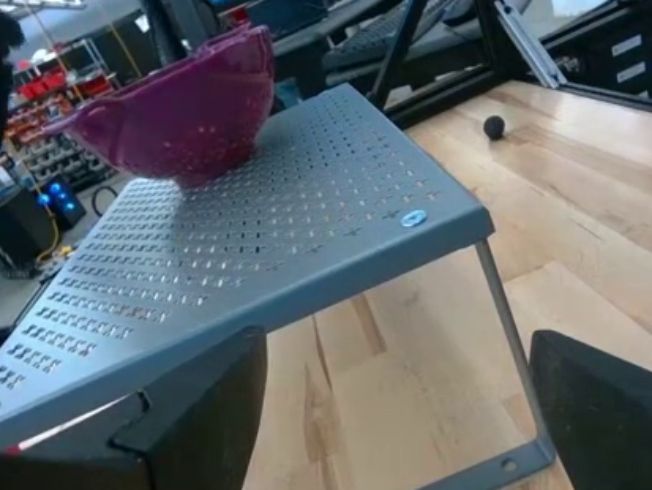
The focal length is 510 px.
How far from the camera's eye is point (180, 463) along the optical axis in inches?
2.59

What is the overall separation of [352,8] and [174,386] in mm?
1043

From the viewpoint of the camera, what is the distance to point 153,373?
169mm

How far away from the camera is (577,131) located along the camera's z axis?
1.652 feet

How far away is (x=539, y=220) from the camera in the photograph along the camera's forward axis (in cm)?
40.8

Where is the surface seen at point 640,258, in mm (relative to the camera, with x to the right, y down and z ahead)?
(209, 9, 326)

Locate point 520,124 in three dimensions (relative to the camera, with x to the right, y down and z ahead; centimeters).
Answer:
(22.0, -13.6, 56.8)

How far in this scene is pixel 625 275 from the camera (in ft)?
1.042

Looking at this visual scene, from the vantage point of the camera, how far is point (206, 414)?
0.073 metres

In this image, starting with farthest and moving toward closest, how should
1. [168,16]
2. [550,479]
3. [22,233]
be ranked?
[22,233] > [168,16] > [550,479]

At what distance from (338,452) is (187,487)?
24.2cm

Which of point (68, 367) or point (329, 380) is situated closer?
point (68, 367)

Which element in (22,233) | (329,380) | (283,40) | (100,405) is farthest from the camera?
(22,233)

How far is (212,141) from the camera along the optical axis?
1.011 feet

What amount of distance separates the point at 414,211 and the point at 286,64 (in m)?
0.861

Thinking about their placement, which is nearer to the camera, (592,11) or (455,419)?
(455,419)

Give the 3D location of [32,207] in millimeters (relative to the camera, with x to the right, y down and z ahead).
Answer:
(-1799, -226, 3231)

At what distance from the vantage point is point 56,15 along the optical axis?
10.711 ft

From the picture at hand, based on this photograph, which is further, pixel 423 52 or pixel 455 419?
pixel 423 52

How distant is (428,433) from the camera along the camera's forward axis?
0.277 m

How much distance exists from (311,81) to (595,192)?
684 millimetres

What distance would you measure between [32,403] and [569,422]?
0.161 metres

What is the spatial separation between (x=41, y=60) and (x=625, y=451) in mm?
3926
